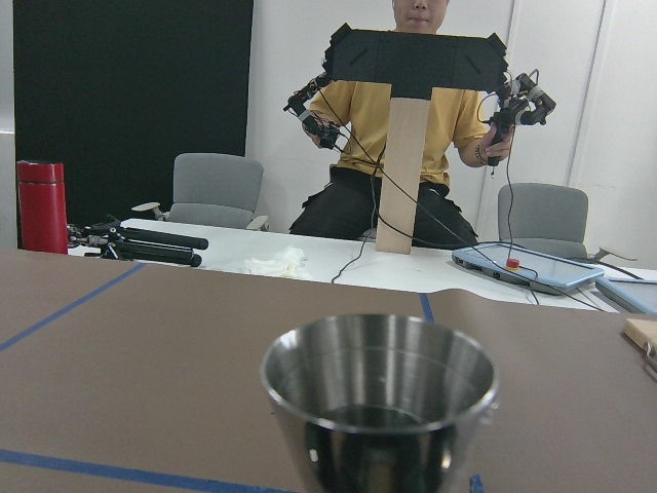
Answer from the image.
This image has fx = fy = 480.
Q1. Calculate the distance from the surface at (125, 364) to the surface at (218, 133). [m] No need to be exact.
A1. About 2.1 m.

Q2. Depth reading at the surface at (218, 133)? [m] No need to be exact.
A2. About 2.4 m.

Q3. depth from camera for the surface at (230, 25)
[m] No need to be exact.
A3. About 2.2 m.

